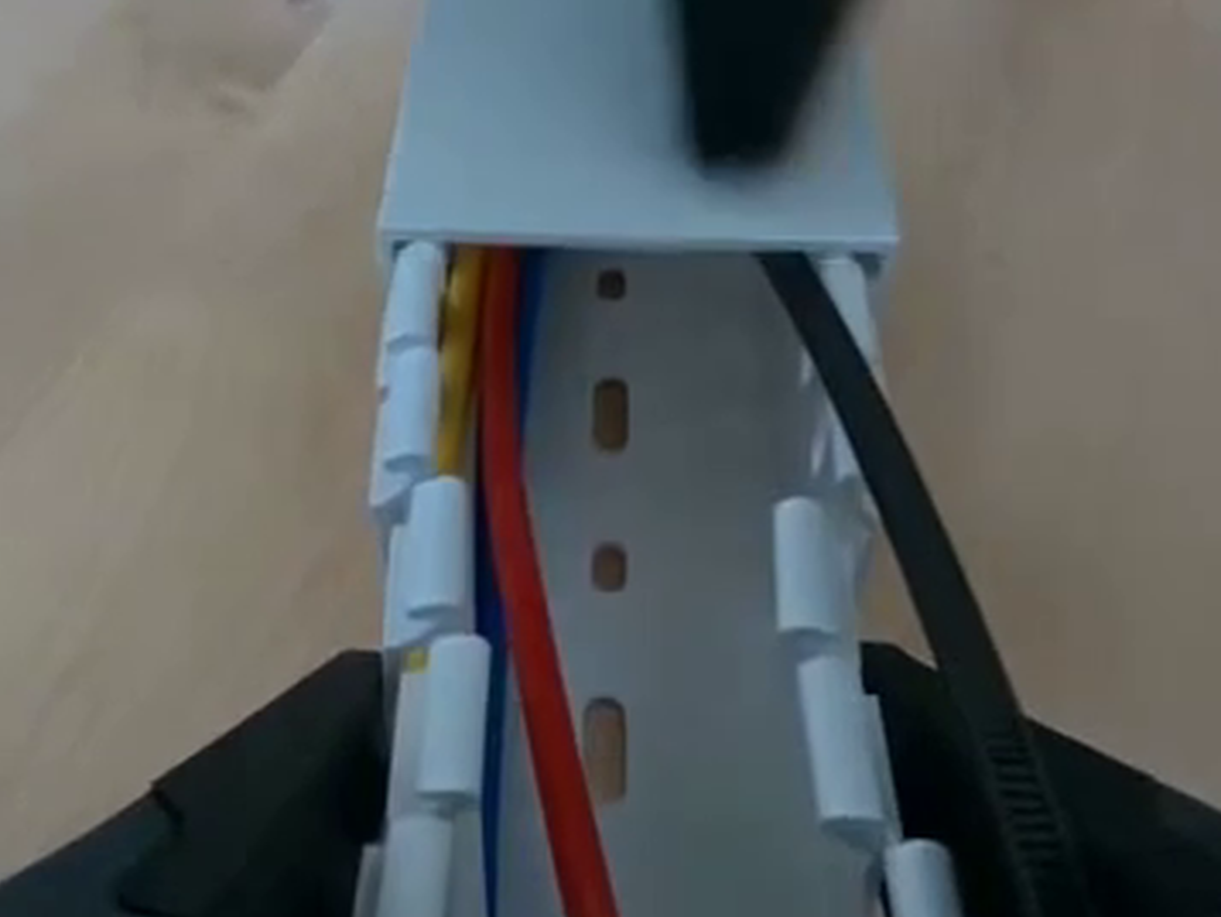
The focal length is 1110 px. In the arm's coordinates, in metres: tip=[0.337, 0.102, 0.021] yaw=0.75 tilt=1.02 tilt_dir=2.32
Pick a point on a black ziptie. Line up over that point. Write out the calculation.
Black ziptie: pixel (976, 672)
Spot straight below the gripper: (622, 769)
Error right in the image ~ 0.025 m
Error up in the image ~ -0.010 m, after correcting for the viewing angle (in raw pixels, the point is above the landing spot)
Image right, in the arm's axes = (cos(yaw), sin(yaw)) = (cos(0.75), sin(0.75)) = (0.732, 0.682)
Image up, in the arm's axes = (-sin(yaw), cos(yaw)) = (-0.682, 0.732)
Move = error right * image right + error up * image up = 0.025 * (0.732, 0.682) + (-0.010) * (-0.682, 0.732) = (0.025, 0.010) m
Goal = tip + move = (0.337, 0.102) + (0.025, 0.010) = (0.362, 0.112) m
Distance to move = sqrt(0.025**2 + 0.010**2) = 0.027 m
Lined up to begin with (within 0.02 m)? 0.027 >= 0.02, so no
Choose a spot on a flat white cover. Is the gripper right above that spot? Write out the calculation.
Flat white cover: pixel (603, 87)
Spot straight below the gripper: (622, 769)
Error right in the image ~ -0.001 m
Error up in the image ~ 0.064 m
Image right, in the arm's axes = (cos(yaw), sin(yaw)) = (cos(0.75), sin(0.75)) = (0.732, 0.682)
Image up, in the arm's axes = (-sin(yaw), cos(yaw)) = (-0.682, 0.732)
Move = error right * image right + error up * image up = -0.001 * (0.732, 0.682) + 0.064 * (-0.682, 0.732) = (-0.044, 0.046) m
Goal = tip + move = (0.337, 0.102) + (-0.044, 0.046) = (0.293, 0.148) m
Distance to move = sqrt((-0.044)**2 + 0.046**2) = 0.064 m
Lined up (within 0.02 m)? 0.064 >= 0.02, so no
